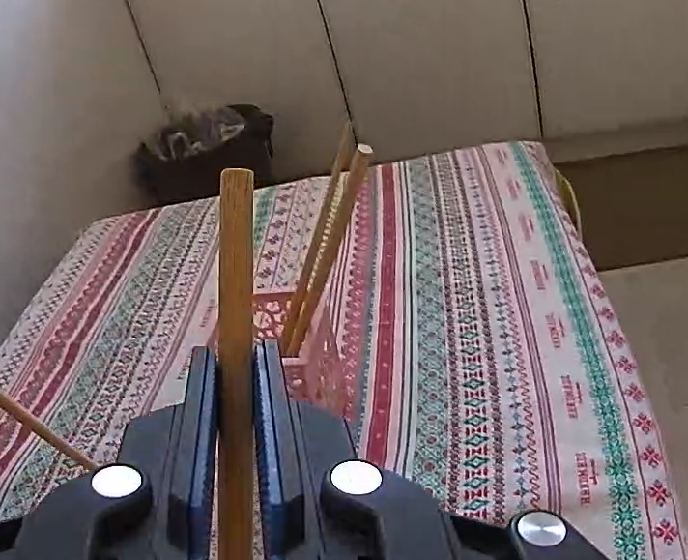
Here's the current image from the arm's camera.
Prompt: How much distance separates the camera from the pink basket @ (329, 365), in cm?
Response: 40.6 cm

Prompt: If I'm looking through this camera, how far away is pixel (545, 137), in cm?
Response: 120.3 cm

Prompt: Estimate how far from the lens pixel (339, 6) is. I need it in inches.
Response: 42.4 in

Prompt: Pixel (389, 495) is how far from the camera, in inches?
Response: 3.1 in

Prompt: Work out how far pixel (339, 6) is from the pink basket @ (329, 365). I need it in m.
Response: 0.891 m

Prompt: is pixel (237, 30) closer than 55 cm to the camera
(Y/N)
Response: N

